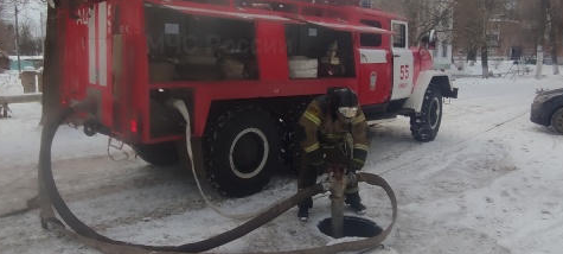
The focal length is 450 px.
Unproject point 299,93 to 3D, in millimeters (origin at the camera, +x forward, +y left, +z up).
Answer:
(5596, -210, 421)

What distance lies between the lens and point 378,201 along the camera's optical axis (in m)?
5.17

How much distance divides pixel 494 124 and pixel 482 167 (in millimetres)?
4159

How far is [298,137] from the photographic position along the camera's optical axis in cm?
573

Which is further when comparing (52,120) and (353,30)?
(353,30)

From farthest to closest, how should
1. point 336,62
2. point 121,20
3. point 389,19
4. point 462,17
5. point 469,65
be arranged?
point 469,65, point 462,17, point 389,19, point 336,62, point 121,20

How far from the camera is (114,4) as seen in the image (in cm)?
429

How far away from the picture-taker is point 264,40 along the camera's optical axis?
16.7 ft

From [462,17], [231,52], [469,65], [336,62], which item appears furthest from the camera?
[469,65]

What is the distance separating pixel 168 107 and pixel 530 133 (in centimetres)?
758

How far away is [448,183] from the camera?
585 centimetres

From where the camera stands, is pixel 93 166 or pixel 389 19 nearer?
pixel 93 166

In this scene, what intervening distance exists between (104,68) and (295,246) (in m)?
2.61

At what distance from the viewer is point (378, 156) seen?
23.8ft

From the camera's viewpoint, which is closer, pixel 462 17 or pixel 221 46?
pixel 221 46

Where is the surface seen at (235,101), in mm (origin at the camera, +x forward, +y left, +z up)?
(5115, 534, 293)

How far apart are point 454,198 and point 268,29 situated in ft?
9.28

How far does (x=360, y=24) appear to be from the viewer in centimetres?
687

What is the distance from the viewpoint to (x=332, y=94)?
4.19 meters

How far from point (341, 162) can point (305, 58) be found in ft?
6.14

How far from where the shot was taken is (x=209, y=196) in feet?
17.0

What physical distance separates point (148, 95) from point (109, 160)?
108 inches

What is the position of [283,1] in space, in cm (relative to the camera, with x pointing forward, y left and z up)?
(576, -2, 161)
